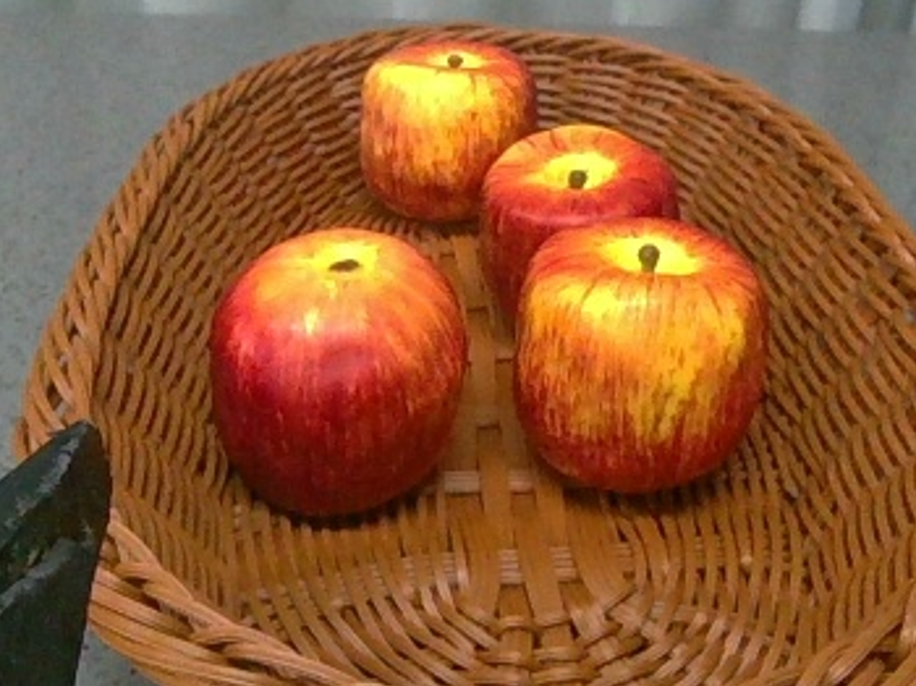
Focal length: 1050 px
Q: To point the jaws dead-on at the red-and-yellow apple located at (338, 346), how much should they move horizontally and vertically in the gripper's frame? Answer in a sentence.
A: To center the red-and-yellow apple located at (338, 346) on the tool axis, the gripper moves 3.2 centimetres to the left and 8.5 centimetres down.
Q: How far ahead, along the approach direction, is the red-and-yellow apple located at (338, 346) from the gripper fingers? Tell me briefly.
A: Around 12.8 centimetres to go.
